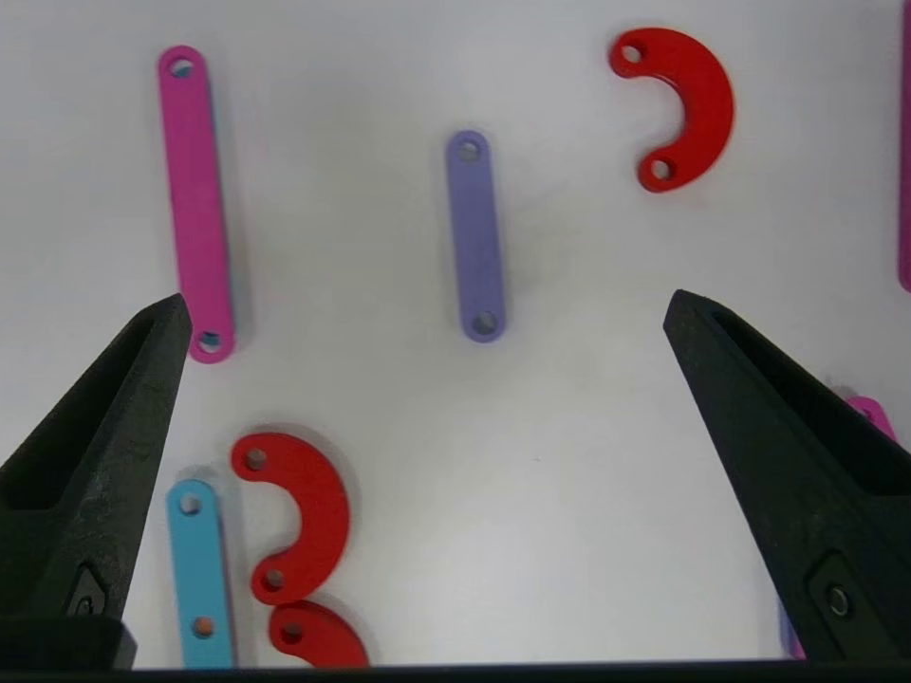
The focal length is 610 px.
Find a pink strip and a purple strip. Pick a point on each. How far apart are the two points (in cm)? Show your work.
Pink strip: at (200, 240), depth ~ 24.8 cm
Purple strip: at (471, 178), depth ~ 25.3 cm
Gap across the image ~ 11.3 cm
Depth gap = 25.3 - 24.8 = 0.5 cm
Distance = sqrt(gap across the image**2 + depth gap**2) = sqrt(11.3**2 + 0.5**2) = 11.3 cm
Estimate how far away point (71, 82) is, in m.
0.27
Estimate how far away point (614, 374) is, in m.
0.26
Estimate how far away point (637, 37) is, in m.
0.25
